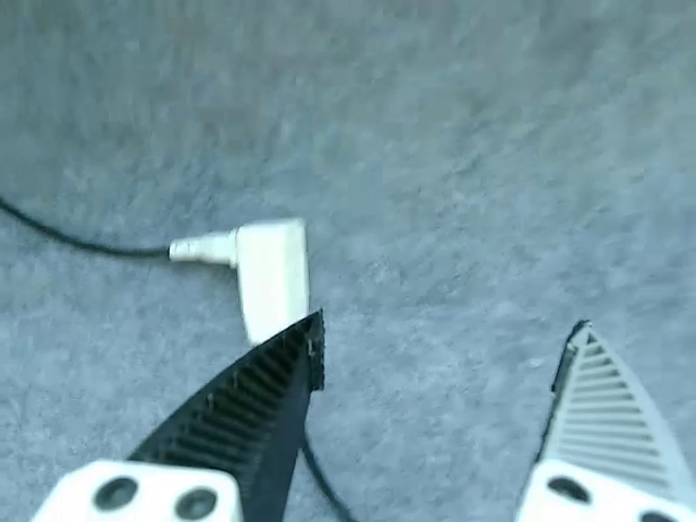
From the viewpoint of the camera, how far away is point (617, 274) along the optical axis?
197 mm

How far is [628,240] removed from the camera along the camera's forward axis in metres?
0.194

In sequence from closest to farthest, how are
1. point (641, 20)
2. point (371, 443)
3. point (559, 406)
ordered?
point (559, 406) → point (641, 20) → point (371, 443)

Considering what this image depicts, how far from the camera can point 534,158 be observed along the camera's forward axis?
19.5 centimetres

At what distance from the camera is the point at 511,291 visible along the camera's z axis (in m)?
0.205

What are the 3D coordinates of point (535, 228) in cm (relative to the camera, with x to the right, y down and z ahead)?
(7.6, -1.3, 20.0)

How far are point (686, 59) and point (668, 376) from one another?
123 millimetres

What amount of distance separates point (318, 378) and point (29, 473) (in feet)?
0.773

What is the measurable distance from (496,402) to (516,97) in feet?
0.418

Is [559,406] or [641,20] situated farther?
[641,20]

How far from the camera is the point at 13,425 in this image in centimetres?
26.5

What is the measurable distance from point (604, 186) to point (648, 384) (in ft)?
0.273

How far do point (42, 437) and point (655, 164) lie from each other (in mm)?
318

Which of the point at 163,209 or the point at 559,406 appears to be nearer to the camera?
the point at 559,406

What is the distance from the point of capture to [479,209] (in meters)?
0.202

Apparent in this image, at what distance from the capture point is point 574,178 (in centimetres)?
19.4

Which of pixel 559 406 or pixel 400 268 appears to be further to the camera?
pixel 400 268

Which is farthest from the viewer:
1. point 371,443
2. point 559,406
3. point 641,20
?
point 371,443

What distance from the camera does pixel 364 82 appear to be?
0.662 feet

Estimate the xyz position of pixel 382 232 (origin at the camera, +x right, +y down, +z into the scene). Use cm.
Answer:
(1.4, -1.2, 21.1)

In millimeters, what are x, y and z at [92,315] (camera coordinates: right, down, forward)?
(-127, 28, 245)

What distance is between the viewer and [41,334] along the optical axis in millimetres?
252

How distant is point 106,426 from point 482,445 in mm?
187
